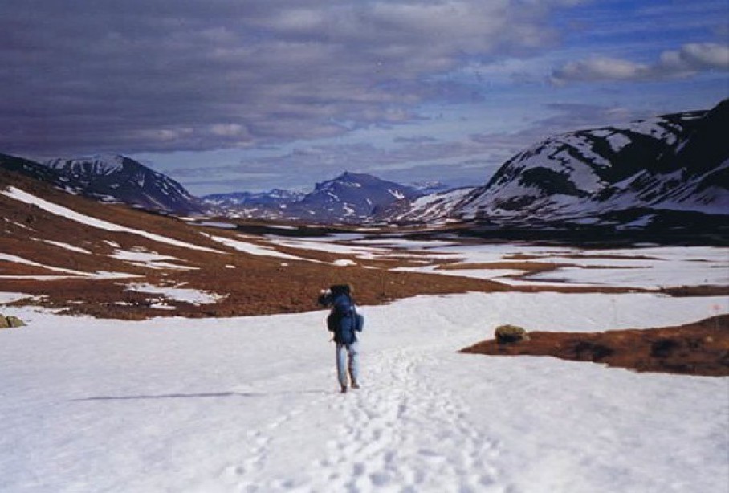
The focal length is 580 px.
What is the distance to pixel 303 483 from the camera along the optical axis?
1002 cm

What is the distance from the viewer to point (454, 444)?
1223 cm

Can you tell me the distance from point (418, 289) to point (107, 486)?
159ft

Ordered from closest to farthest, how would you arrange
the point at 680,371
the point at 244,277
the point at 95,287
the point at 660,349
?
1. the point at 680,371
2. the point at 660,349
3. the point at 95,287
4. the point at 244,277

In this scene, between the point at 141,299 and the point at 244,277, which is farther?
the point at 244,277

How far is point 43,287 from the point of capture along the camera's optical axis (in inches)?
1890

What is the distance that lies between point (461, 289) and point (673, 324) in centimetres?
2348

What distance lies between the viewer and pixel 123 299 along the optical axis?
44.2 meters

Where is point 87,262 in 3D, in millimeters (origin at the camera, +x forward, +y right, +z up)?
(72000, -34641, -1955)

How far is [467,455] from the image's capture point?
37.9 ft

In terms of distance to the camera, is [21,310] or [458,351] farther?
[21,310]

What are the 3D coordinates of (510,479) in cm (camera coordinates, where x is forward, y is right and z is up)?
(1031, 261, -417)

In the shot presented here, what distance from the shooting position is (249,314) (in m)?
42.9

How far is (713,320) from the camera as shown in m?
32.8

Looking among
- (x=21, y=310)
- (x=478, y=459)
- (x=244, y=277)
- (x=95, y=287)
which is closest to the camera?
(x=478, y=459)

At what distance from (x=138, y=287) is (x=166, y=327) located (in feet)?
51.9

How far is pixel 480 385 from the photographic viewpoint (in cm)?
1909

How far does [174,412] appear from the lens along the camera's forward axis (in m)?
15.3

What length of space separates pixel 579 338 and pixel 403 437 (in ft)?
62.9

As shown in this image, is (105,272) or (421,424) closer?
(421,424)

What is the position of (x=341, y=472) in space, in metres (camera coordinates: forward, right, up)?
(10.53, -0.42, -4.13)

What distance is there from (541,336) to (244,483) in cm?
2411

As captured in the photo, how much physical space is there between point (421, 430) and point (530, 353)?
14.5 meters
